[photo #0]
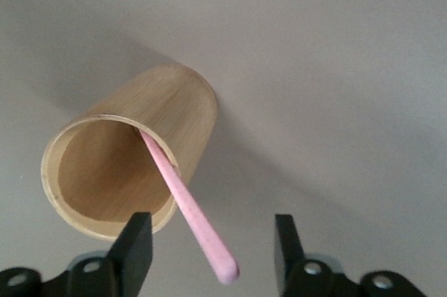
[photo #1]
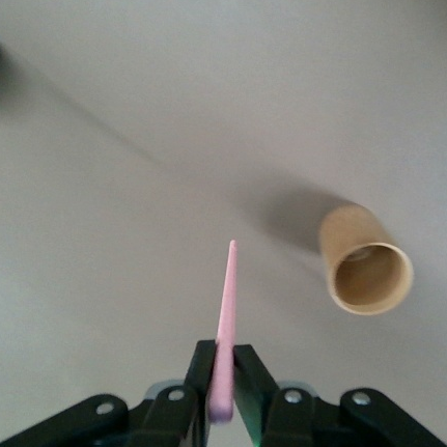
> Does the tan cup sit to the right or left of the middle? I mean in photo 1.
right
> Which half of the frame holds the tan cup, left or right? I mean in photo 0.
left
